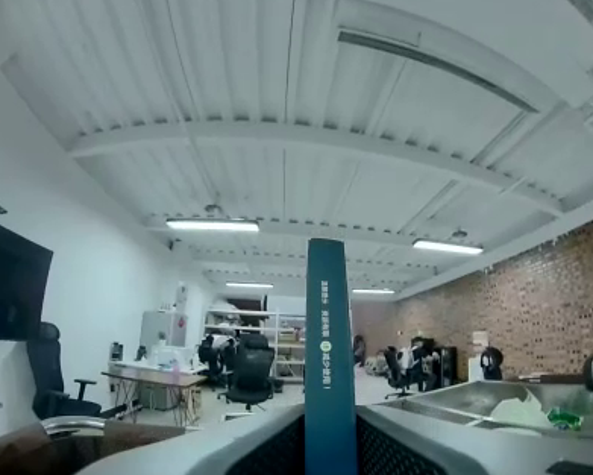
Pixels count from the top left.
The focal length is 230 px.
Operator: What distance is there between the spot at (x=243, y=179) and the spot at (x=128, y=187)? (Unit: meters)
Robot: ~1.58 m.
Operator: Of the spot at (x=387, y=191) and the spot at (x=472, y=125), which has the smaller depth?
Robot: The spot at (x=472, y=125).
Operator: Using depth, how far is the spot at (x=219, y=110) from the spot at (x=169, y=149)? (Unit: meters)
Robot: ~0.77 m.
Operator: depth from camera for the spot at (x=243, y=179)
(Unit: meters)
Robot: ~2.81 m.
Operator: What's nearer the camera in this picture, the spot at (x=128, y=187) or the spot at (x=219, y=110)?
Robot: The spot at (x=219, y=110).
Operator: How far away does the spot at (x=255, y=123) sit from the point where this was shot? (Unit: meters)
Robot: ~1.98 m.
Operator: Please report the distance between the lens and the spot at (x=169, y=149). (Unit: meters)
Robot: ~2.30 m.
